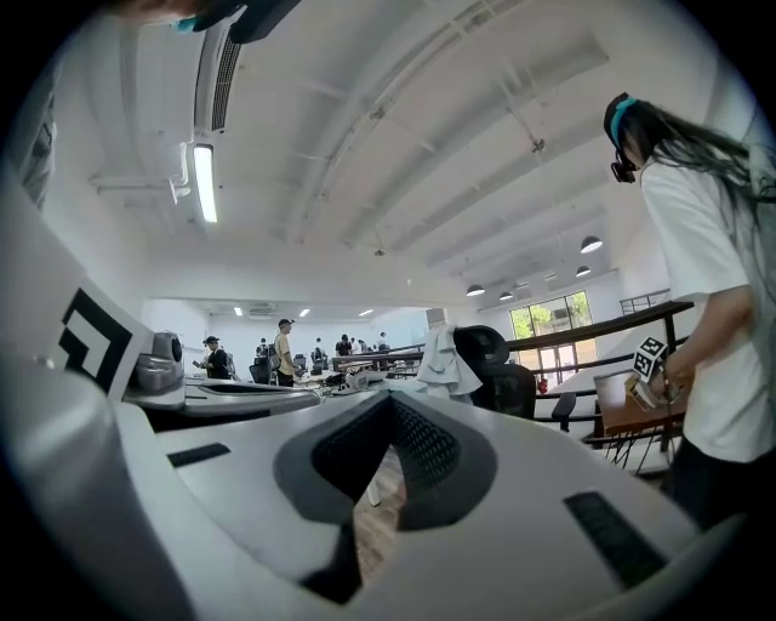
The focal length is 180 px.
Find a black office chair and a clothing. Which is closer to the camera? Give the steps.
Black office chair: at (505, 375), depth: about 57.1 cm
Clothing: at (450, 359), depth: about 65.4 cm
Comparison: 57.1 < 65.4
Answer: black office chair
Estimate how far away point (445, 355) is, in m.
0.662
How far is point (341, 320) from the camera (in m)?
6.476
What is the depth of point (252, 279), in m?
3.517
